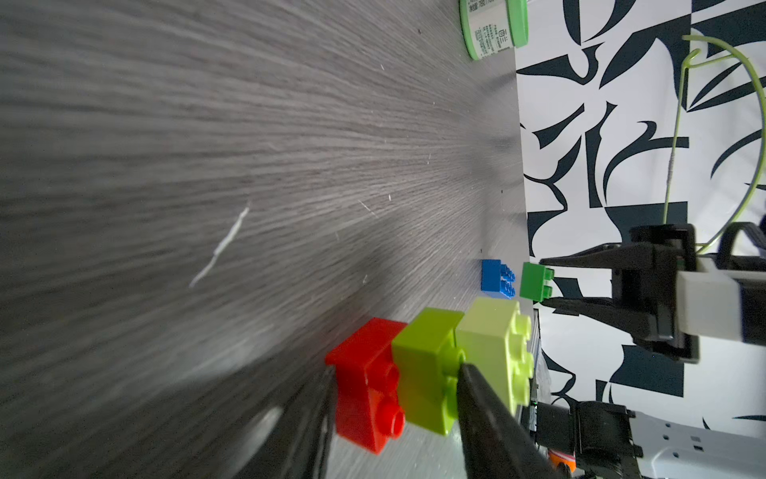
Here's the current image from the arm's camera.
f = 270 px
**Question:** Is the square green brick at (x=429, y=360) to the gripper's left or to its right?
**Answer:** right

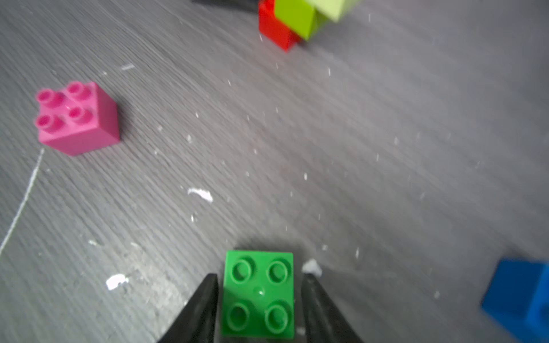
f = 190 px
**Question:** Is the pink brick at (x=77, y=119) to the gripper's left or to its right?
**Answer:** left

